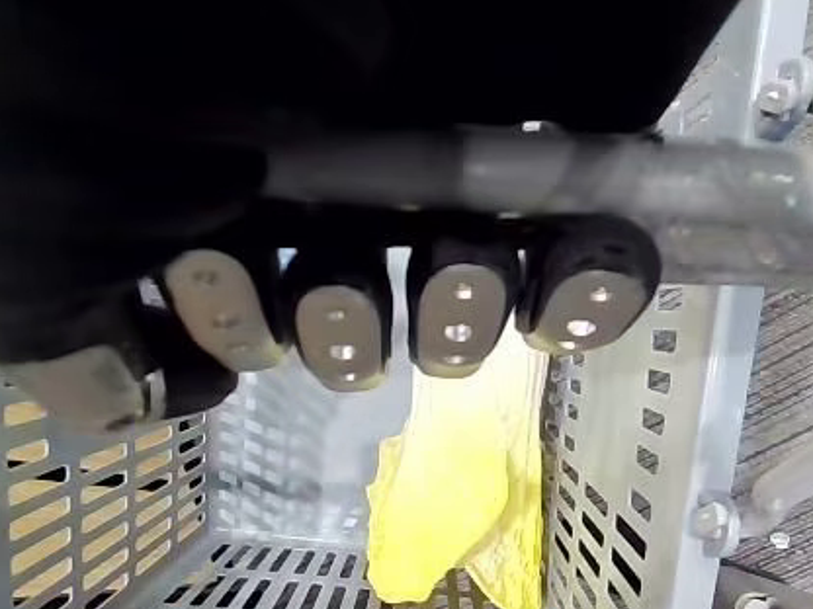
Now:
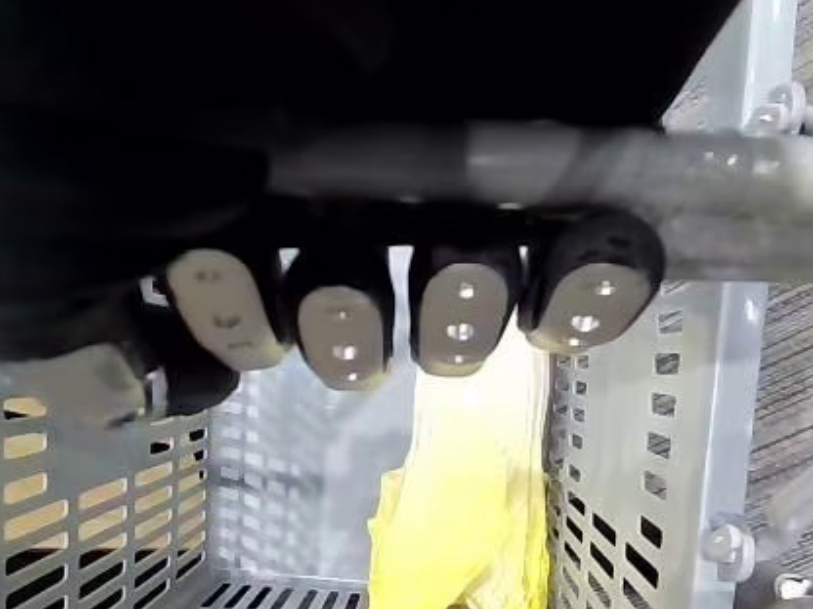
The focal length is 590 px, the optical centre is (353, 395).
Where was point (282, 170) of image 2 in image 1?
on the gripper
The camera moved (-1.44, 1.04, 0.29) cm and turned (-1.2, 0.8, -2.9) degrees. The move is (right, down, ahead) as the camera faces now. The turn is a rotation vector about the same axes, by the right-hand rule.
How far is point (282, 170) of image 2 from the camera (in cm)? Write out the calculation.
Same point in image 1: it moves with the camera, so can't triangulate
Estimated depth: about 7.9 cm
